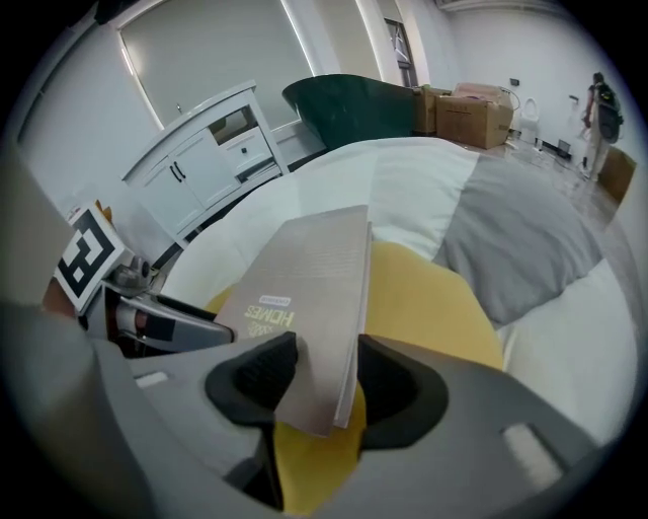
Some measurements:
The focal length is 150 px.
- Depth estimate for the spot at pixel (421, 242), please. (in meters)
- The depth is 0.215 m.
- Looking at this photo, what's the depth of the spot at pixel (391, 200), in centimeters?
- Roughly 25.9 cm.
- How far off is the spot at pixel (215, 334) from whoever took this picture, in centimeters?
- Somewhere near 10.9 cm.
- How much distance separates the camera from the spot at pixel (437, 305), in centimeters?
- About 13.8 cm.
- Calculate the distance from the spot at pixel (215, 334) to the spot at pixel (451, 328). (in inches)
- It comes to 8.6 in.
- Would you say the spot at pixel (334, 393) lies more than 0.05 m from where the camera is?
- Yes.
